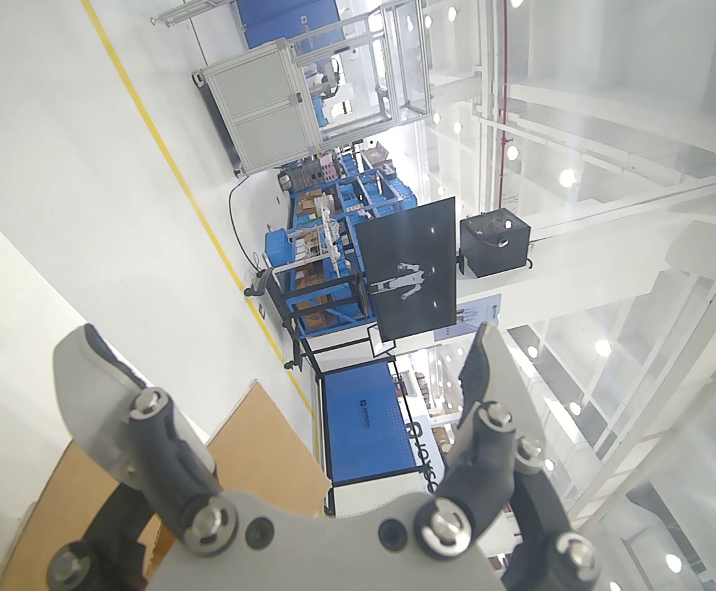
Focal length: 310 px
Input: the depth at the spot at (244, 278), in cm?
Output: ~261.1 cm
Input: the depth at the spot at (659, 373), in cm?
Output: ~409.4 cm
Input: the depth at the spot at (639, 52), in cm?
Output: ~350.8 cm
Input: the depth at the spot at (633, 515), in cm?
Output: ~439.7 cm
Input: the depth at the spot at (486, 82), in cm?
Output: ~503.6 cm
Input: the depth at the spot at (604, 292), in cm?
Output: ~402.8 cm
